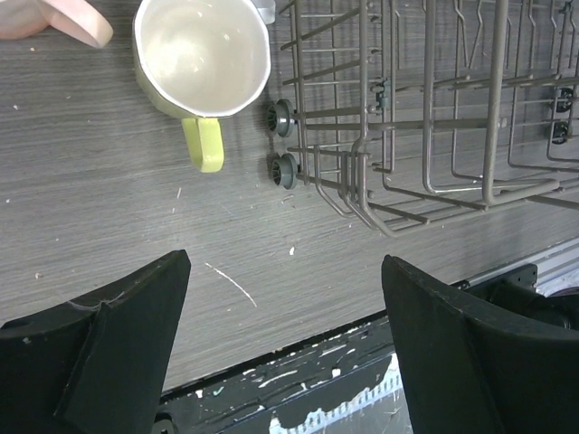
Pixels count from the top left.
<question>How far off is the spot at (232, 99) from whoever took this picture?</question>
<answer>The camera is 24.4 centimeters from the spot at (232, 99).</answer>
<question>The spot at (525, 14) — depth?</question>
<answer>48.1 centimeters, roughly.</answer>
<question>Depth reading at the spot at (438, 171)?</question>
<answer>The spot at (438, 171) sits about 46.8 centimeters away.</answer>
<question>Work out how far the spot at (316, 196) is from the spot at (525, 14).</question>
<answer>I'd say 40.0 centimeters.</answer>
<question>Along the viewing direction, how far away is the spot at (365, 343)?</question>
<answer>The spot at (365, 343) sits about 47.1 centimeters away.</answer>
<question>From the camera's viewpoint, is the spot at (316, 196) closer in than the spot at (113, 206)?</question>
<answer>no</answer>
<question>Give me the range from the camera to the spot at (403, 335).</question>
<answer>Roughly 12.0 centimeters from the viewpoint.</answer>
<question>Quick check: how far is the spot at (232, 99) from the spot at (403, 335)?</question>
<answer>Looks like 19.1 centimeters.</answer>
